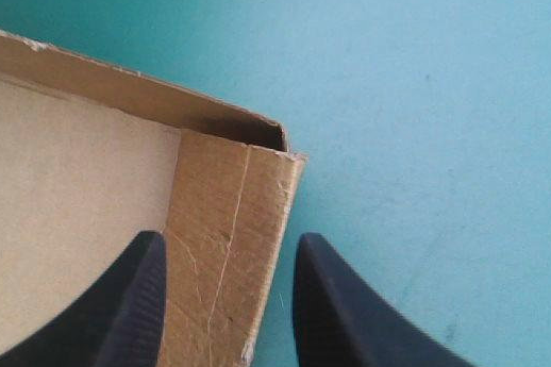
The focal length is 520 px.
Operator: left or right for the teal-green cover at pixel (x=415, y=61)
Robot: Right.
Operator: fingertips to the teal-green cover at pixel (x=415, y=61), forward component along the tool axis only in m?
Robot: Approx. 0.210 meters.
